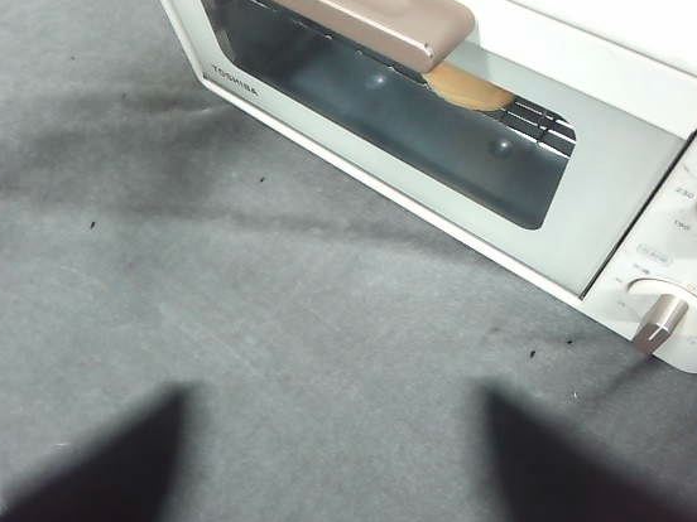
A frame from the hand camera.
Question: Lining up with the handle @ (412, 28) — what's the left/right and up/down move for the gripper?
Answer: Right: 2.6 centimetres and up: 7.6 centimetres.

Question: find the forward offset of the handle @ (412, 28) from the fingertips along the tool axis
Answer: 10.6 centimetres.

